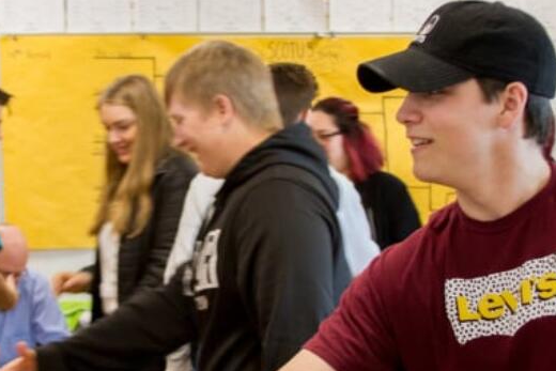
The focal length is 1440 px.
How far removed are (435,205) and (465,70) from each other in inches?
198

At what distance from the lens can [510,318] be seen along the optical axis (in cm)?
183

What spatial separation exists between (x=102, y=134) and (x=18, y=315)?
3.39 feet

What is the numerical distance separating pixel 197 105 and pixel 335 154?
97.5 inches

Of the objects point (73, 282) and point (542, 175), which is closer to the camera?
point (542, 175)

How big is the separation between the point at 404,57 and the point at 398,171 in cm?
497

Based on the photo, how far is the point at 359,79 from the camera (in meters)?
2.12

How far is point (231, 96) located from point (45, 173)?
3605 mm

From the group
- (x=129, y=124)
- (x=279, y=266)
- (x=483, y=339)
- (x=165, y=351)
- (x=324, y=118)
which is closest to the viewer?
(x=483, y=339)

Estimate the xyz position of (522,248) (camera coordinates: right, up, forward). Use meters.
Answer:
(0.31, -0.08, 1.86)

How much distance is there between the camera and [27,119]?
639cm

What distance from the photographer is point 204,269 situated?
9.57 feet

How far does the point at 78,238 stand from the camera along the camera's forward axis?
647cm

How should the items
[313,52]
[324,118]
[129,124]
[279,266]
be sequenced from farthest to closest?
[313,52], [324,118], [129,124], [279,266]

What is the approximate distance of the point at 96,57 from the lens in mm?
6456

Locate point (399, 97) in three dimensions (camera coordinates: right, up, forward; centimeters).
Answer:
(57, 41, 690)

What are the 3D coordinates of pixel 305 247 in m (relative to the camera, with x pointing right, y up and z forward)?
(0.05, -0.12, 2.70)

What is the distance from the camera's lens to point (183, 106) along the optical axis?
2.99 m

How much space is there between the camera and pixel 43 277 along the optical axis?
19.4ft

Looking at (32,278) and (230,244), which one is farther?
(32,278)

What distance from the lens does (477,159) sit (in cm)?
191

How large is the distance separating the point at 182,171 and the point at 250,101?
3.91ft

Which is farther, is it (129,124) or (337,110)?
(337,110)
